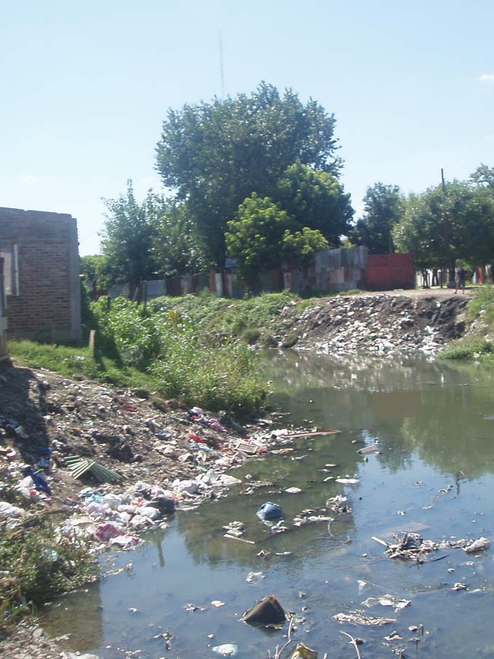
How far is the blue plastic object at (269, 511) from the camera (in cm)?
831.2
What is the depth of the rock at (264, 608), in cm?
572.3
